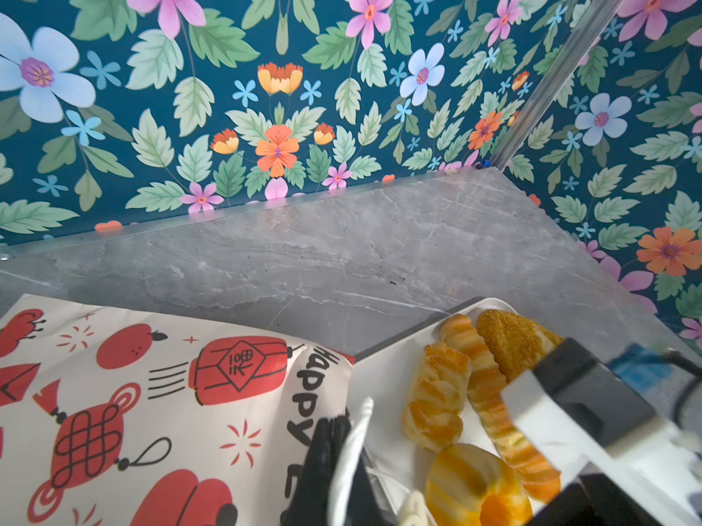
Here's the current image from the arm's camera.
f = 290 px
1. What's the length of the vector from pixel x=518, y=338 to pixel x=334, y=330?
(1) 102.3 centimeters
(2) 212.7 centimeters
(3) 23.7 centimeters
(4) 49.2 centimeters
(3) 23.7 centimeters
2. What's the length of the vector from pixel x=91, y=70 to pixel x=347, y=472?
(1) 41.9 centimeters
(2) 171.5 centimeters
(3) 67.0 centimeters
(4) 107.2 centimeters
(1) 41.9 centimeters
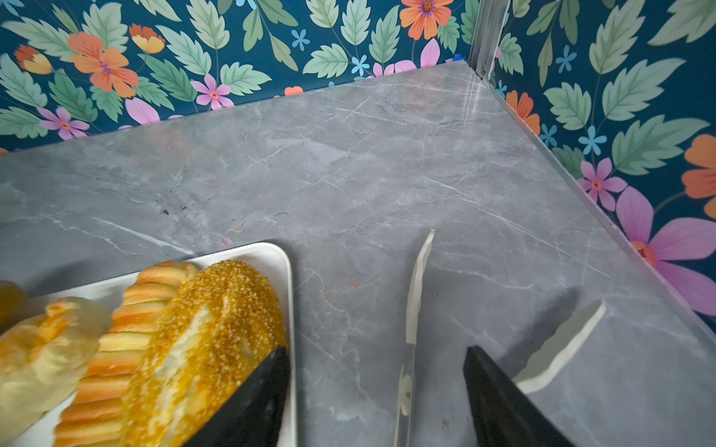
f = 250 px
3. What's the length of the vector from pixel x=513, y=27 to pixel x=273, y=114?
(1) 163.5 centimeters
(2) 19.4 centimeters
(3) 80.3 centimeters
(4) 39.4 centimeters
(4) 39.4 centimeters
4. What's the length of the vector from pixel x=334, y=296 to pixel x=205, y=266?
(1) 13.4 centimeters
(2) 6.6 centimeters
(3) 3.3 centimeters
(1) 13.4 centimeters
